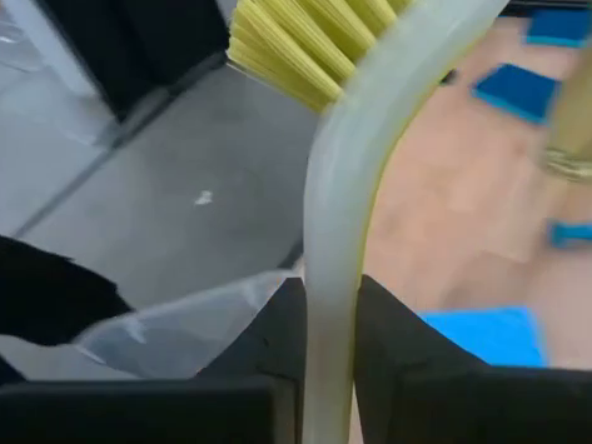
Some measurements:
(1) which is nearer, the spot at pixel 214,70 or the spot at pixel 227,134
Solution: the spot at pixel 227,134
(2) Can you tell how far the spot at pixel 237,99 is from the camera?
Solution: approximately 2.24 meters
(3) Say which is more distant from the camera: the spot at pixel 94,153 or the spot at pixel 249,248.
Solution: the spot at pixel 94,153
(4) In the actual world, the spot at pixel 214,70 is how far from the spot at pixel 237,99?
Solution: approximately 0.40 meters
(5) For this image, determine the depth of the spot at pixel 326,315.
Solution: approximately 0.10 meters
(6) What's the camera depth reading for the spot at pixel 268,109?
Solution: approximately 2.11 meters
(7) How far apart are the spot at pixel 227,134 and the spot at pixel 268,109 in real space, point to point?
Solution: approximately 0.25 meters
